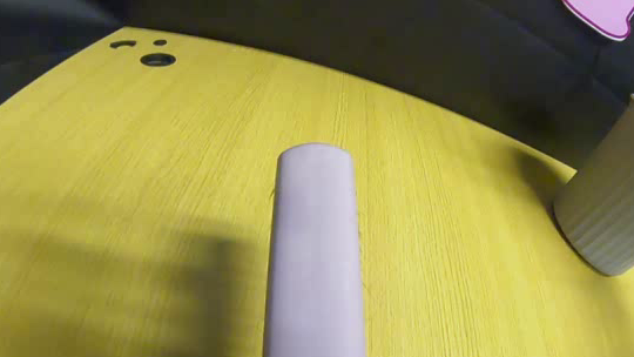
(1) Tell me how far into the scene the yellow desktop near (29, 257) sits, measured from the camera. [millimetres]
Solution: 211 millimetres
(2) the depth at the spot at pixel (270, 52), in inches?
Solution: 24 inches
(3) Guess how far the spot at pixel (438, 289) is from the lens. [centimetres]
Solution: 31 centimetres
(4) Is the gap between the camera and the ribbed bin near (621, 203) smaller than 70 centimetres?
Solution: yep
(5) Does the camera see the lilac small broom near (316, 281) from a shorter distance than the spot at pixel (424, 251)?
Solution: yep
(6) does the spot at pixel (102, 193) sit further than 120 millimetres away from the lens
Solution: yep
